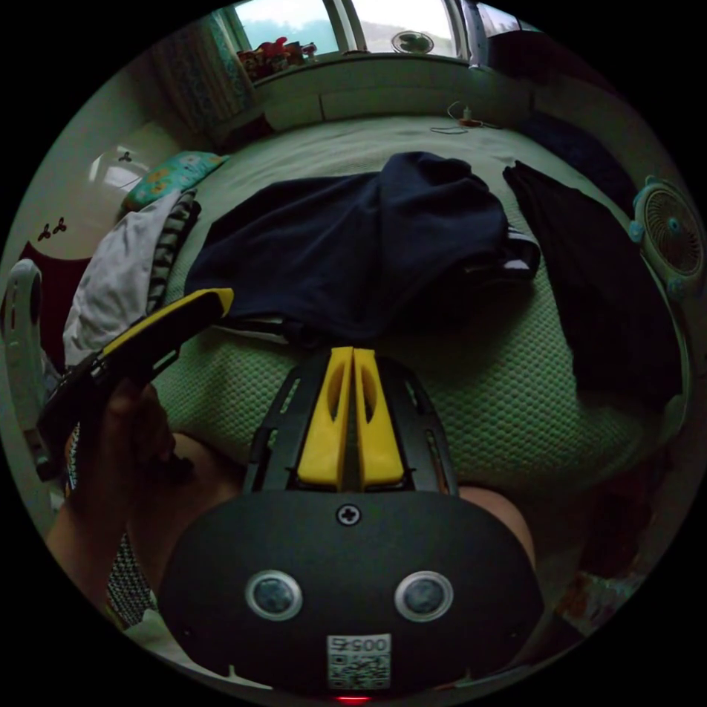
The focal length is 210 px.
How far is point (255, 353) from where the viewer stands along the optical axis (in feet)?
0.676

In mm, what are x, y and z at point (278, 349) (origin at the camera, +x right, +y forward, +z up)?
(-76, 202, 4)

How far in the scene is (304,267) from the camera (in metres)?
0.229

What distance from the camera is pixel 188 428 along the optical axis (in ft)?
0.648

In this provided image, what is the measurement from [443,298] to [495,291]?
0.244 feet

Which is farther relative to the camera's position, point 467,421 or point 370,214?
point 370,214

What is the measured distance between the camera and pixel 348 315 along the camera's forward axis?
197mm

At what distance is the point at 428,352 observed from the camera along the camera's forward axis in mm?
171

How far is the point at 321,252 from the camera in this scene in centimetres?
23.0

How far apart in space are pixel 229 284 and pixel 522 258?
351 mm

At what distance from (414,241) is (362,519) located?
0.190 m

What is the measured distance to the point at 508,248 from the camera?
16.2 cm

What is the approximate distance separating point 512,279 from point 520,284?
0.036 meters

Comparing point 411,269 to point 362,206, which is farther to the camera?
point 362,206

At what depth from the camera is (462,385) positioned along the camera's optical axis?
0.155 metres

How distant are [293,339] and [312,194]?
0.269 meters

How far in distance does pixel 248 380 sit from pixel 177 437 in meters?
0.125

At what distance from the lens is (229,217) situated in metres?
0.264

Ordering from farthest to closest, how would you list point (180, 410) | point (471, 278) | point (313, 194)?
point (313, 194), point (180, 410), point (471, 278)

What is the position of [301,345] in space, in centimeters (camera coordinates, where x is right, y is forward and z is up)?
(-4.8, 18.9, 0.7)

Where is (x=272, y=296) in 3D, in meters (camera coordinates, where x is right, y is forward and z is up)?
(-0.091, 0.220, 0.064)

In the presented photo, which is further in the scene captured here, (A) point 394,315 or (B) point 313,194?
(B) point 313,194

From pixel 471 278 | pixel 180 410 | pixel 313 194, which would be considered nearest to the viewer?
pixel 471 278
